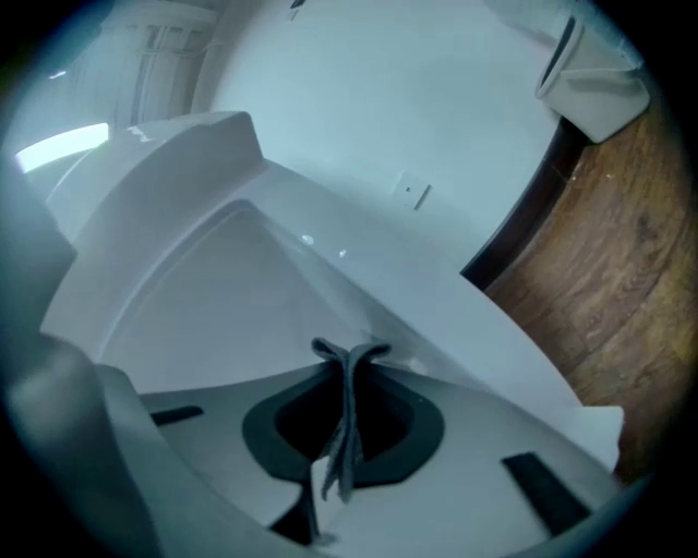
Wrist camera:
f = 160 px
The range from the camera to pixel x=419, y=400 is 6.0 cm.
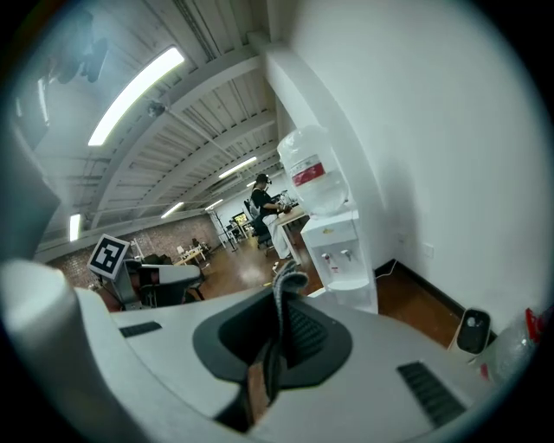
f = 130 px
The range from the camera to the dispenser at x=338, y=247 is 60.4 cm.
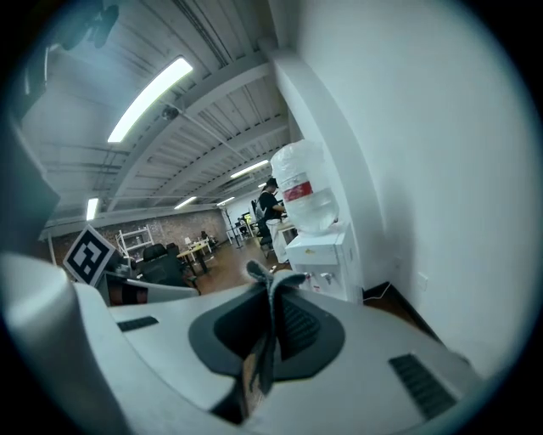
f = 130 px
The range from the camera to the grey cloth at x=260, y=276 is 9.6 cm.
